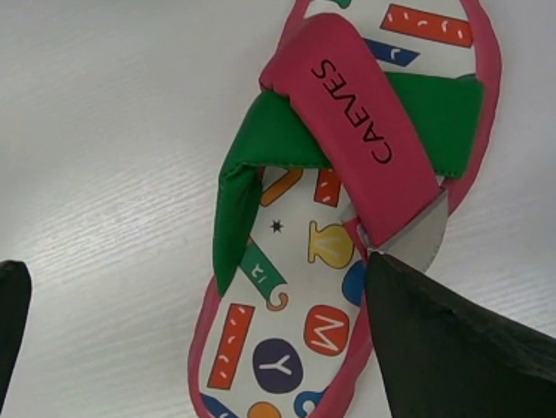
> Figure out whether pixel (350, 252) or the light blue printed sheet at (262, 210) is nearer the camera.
Can't see any light blue printed sheet.
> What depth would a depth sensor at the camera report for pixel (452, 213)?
29.8 centimeters.
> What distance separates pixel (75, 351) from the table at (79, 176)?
10.2 centimeters.
